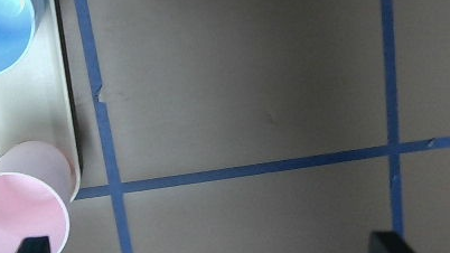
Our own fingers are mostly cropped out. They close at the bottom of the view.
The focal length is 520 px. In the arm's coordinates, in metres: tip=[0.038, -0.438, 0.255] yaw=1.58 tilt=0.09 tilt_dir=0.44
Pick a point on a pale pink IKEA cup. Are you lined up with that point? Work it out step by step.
Pale pink IKEA cup: pixel (18, 202)
Going straight down, the gripper lands at: (171, 65)
Gap right in the image ~ -0.131 m
Gap up in the image ~ -0.114 m
Image right, in the arm's axes = (cos(yaw), sin(yaw)) = (cos(1.58), sin(1.58)) = (-0.009, 1.000)
Image up, in the arm's axes = (-sin(yaw), cos(yaw)) = (-1.000, -0.009)
Move = gap right * image right + gap up * image up = -0.131 * (-0.009, 1.000) + (-0.114) * (-1.000, -0.009) = (0.115, -0.130) m
New position = tip + move = (0.038, -0.438) + (0.115, -0.130) = (0.153, -0.568) m
Distance to move = sqrt(0.115**2 + (-0.130)**2) = 0.174 m
Lined up (within 0.02 m)? 0.174 >= 0.02, so no
